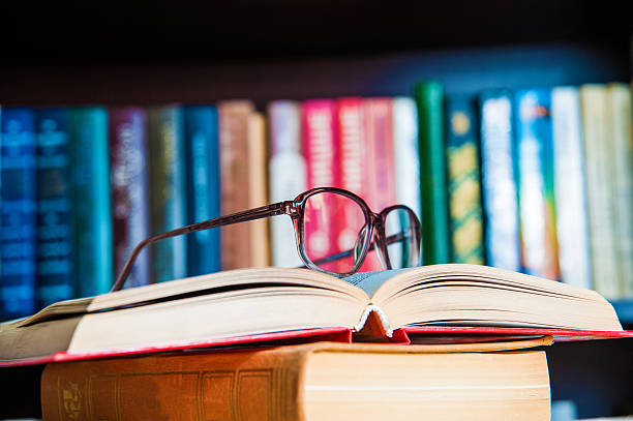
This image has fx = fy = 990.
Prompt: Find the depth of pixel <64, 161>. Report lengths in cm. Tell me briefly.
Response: The depth is 102.2cm.

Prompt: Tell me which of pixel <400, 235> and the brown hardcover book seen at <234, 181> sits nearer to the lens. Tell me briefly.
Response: It looks like pixel <400, 235> is nearer.

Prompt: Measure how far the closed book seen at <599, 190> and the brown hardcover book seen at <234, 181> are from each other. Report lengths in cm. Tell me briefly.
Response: approx 37.9cm

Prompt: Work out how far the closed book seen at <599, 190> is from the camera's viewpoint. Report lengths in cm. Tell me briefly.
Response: The camera is 101.8cm from the closed book seen at <599, 190>.

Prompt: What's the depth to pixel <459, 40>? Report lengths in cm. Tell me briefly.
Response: The depth is 115.2cm.

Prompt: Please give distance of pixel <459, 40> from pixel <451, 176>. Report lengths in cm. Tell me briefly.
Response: roughly 20.6cm

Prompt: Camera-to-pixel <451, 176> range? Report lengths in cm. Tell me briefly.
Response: Roughly 102.7cm.

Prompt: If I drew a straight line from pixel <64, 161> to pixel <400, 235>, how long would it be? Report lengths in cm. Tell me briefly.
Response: Around 38.5cm.

